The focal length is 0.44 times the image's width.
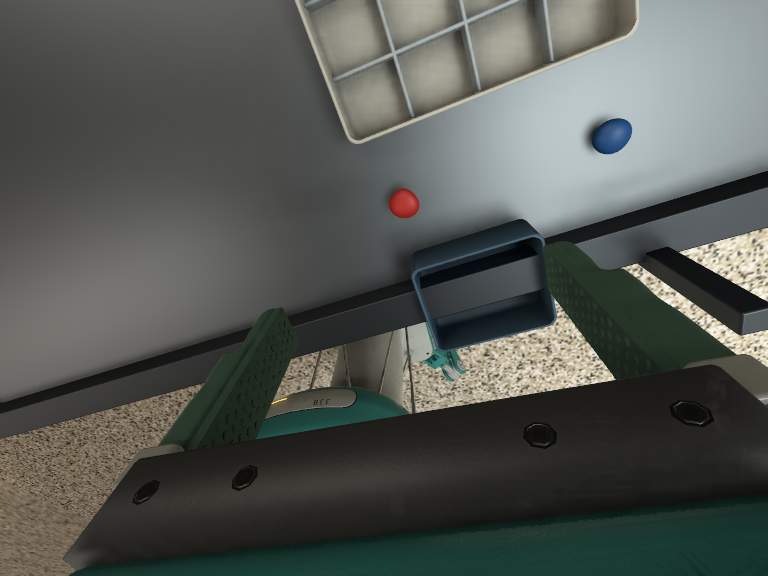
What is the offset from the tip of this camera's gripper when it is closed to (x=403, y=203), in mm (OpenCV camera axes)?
(7, -82, 174)

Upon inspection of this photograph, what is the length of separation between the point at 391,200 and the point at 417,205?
0.97 inches

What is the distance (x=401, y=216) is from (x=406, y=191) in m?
0.024

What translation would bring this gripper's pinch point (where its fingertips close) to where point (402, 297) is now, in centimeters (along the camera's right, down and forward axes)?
(0.8, 0.5, 20.7)

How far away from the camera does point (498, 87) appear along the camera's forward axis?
26.7 centimetres

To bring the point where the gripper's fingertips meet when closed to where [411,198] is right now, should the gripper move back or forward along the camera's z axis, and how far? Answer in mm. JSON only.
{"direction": "forward", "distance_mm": 172}

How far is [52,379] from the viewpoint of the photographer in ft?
1.563

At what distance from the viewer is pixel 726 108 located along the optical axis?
0.969ft

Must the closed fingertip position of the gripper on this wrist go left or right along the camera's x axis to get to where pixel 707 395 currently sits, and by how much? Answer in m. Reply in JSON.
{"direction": "right", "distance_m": 0.036}

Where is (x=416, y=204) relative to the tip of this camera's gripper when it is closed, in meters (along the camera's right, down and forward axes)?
(0.019, -0.081, 0.175)

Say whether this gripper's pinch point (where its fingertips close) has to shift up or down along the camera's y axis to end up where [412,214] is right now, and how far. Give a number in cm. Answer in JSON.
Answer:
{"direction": "up", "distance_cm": 7.3}

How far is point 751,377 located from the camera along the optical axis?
0.065 m

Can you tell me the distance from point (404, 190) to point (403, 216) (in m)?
0.024

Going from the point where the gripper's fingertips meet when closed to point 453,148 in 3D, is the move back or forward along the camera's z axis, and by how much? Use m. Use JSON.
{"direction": "forward", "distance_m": 0.167}

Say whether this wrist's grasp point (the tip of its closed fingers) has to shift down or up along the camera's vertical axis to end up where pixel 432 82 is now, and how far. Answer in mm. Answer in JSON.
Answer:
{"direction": "up", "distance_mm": 174}

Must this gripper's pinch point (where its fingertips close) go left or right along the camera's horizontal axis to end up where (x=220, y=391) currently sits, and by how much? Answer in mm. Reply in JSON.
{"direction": "left", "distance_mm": 62}

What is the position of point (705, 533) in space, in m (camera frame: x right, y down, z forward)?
(0.034, 0.026, 0.038)

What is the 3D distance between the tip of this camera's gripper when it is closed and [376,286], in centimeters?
23.7

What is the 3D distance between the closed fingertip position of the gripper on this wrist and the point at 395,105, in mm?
219

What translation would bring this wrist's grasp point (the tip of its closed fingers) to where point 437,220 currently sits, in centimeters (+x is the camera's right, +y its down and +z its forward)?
(4.2, -7.1, 19.9)
